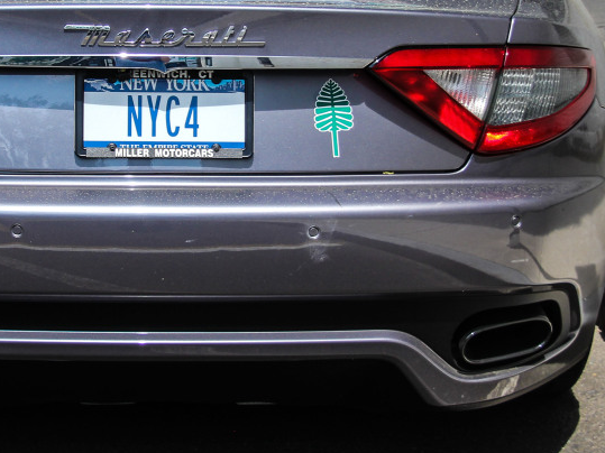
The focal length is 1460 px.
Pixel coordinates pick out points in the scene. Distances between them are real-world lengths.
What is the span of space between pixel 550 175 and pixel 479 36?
0.33m

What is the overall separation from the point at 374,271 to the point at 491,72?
1.59 feet

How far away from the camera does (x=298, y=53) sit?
292cm

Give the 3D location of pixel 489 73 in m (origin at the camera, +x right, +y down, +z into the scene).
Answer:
(0.38, -0.32, 3.03)

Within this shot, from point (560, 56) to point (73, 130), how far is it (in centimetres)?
104

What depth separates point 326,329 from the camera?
9.80 feet

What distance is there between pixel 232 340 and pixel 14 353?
0.44 meters

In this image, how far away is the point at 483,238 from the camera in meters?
2.99

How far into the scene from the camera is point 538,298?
3.13 m

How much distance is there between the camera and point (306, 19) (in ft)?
9.62

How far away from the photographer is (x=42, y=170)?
288cm

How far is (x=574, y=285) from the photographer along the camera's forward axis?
10.4 feet

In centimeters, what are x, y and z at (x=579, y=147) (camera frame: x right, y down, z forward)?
(58, -17, 315)

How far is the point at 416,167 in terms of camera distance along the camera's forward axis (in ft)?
9.82

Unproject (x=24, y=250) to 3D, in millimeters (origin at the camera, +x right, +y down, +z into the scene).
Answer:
(-547, 49, 2847)

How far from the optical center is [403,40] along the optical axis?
117 inches

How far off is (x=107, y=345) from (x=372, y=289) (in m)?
0.54

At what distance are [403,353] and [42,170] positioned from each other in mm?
826
